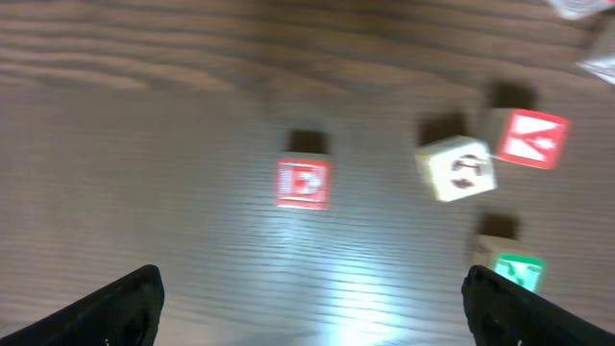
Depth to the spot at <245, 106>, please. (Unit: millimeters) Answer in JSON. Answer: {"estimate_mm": 212}
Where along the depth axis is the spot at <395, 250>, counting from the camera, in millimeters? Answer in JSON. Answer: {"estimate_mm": 227}
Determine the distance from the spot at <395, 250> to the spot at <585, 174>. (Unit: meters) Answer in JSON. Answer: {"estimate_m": 0.136}
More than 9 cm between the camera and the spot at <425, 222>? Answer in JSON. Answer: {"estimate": true}
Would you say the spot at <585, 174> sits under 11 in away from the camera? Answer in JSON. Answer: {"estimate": true}
